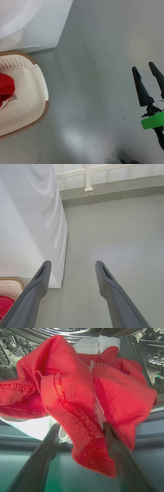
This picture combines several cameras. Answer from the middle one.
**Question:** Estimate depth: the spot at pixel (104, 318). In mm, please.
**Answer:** It's roughly 393 mm from the lens.

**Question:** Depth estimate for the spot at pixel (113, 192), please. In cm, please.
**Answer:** 99.8 cm from the camera.

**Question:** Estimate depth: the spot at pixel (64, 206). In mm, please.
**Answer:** Around 1052 mm.

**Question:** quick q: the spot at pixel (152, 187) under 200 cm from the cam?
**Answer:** yes

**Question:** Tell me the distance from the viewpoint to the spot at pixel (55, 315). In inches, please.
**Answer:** Depth: 16.1 in.

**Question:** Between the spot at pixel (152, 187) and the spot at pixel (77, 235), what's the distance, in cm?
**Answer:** They're about 73.9 cm apart.

